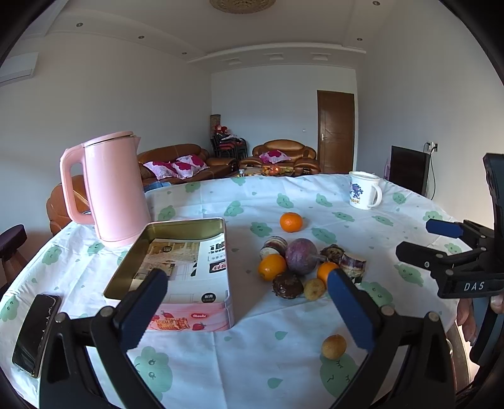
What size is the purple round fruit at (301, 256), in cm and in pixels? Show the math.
True size ~ 4.5 cm
Opposite edges: (286, 261), (317, 251)
Apparent size = sqrt((317 - 286)**2 + (261 - 251)**2) = 33 px
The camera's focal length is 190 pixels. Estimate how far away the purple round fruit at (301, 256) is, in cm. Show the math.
Depth = focal length * true size / apparent size = 190 * 4.5 / 33 = 25.9 cm
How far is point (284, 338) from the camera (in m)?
0.171
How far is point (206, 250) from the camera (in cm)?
32.9
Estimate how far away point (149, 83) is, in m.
2.396
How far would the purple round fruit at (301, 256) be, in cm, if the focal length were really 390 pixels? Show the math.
Depth = focal length * true size / apparent size = 390 * 4.5 / 33 = 53.2 cm
